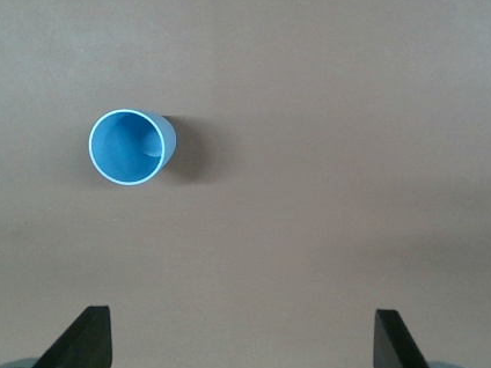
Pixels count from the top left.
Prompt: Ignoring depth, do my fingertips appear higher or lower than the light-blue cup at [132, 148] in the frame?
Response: lower

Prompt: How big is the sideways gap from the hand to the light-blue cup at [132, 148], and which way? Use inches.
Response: 6.4 in to the left

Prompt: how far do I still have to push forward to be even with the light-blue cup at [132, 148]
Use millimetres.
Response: 393 mm

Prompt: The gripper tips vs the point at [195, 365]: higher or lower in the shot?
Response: higher

